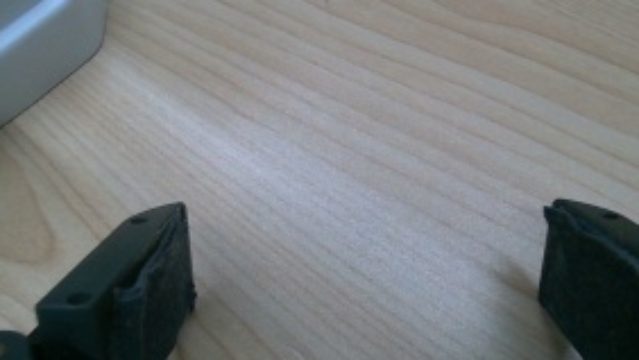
Depth comparison of pixel (227, 130) and pixel (551, 345): the farther is pixel (227, 130).
The 3D distance between pixel (98, 150) and pixel (12, 281) comes to 37 millimeters.
Seen from the camera, pixel (12, 281) lies at a depth of 109 millimeters.
Of pixel (531, 182) and pixel (80, 270), the one farther from the camera is pixel (531, 182).
In camera coordinates, pixel (98, 150) has a depth of 127 millimeters.
Pixel (424, 84) is at a depth of 137 millimeters.
Measured point to point, pixel (531, 182) and pixel (551, 345) are 40 millimeters apart.
